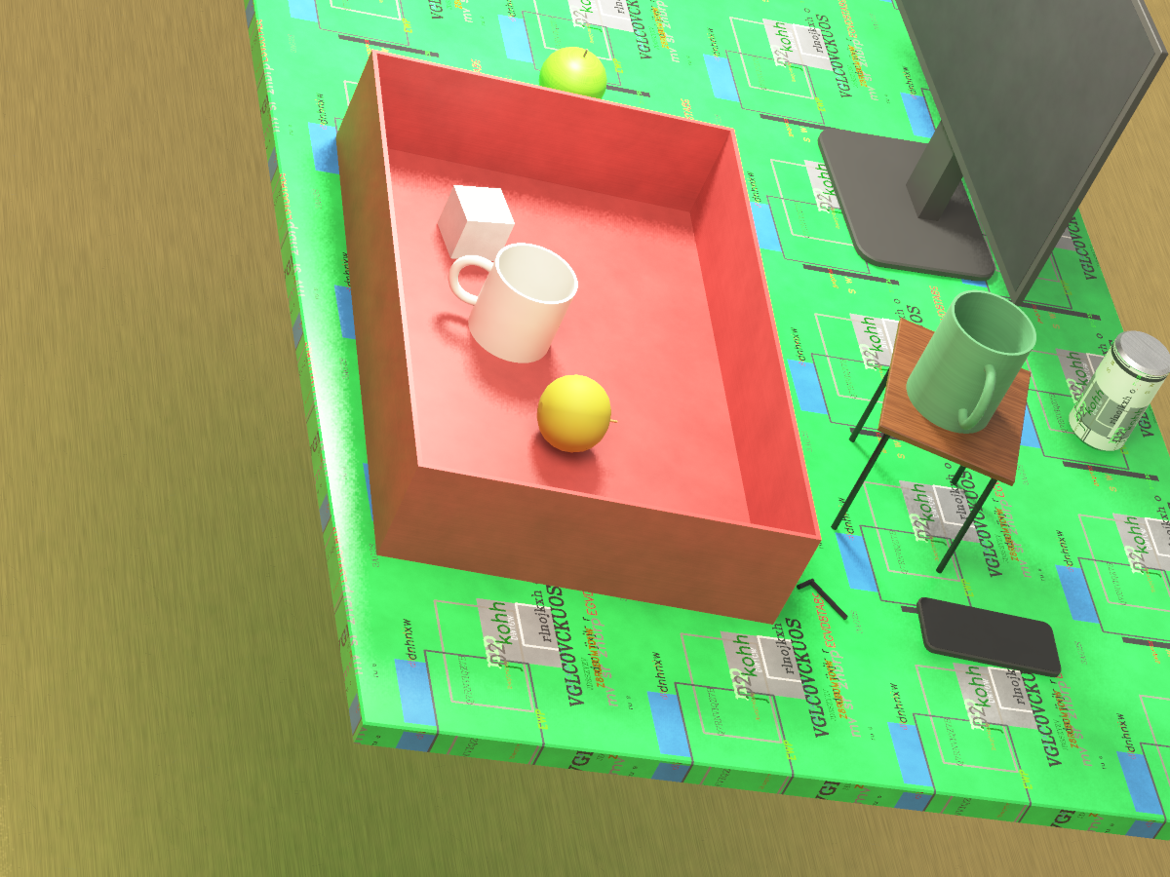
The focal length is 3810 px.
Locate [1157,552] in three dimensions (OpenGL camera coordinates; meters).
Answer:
(0.592, -0.117, -3.942)

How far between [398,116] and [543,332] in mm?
318

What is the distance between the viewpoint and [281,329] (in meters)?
4.799

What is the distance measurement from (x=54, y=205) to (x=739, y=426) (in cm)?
132.6

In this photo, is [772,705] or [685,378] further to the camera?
[685,378]

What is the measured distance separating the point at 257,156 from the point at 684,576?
1614 millimetres

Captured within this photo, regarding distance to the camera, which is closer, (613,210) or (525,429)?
(525,429)

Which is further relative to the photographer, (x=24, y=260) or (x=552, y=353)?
(x=24, y=260)

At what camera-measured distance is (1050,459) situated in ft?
13.086

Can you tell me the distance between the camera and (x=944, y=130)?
13.653ft

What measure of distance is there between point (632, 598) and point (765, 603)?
13.0cm

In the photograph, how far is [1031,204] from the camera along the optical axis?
3941mm

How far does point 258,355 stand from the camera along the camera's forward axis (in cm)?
475.0

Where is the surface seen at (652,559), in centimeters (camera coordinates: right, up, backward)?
(6.3, -11.4, -356.7)

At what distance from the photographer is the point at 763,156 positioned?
165.05 inches

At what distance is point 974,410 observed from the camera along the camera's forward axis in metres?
3.643

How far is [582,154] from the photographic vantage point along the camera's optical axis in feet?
13.098
